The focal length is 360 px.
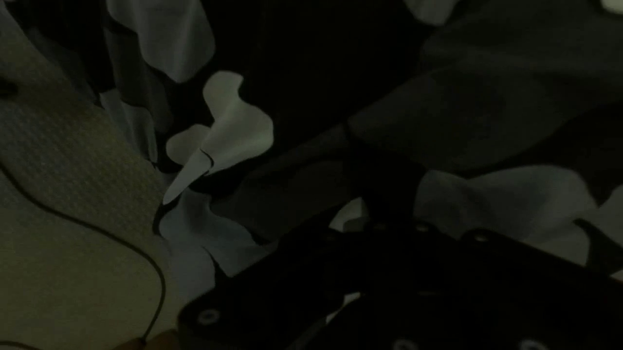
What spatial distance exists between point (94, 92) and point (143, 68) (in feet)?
0.419

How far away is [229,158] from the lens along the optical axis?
183 mm

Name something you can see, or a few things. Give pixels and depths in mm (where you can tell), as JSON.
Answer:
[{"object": "blanket", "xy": [233, 126], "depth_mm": 177}, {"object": "cable", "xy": [97, 229]}]

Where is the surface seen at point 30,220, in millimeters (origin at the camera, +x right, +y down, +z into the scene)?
(-693, 109, 876)

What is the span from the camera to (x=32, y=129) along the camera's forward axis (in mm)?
845

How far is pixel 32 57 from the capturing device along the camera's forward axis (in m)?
0.816

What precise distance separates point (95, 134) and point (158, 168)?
629 mm

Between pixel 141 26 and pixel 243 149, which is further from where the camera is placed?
pixel 141 26

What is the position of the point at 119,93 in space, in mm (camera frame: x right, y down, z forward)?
(-177, -76, 326)

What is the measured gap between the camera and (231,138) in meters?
0.179

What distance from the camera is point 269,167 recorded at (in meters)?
0.175

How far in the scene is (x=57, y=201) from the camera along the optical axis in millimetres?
879

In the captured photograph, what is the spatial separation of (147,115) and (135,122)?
0.133 feet

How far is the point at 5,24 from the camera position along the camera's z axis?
79.5cm

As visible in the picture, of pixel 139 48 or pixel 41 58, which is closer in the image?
pixel 139 48

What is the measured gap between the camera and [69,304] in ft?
3.023

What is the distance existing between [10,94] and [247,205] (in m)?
0.941

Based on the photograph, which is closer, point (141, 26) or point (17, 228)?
point (141, 26)
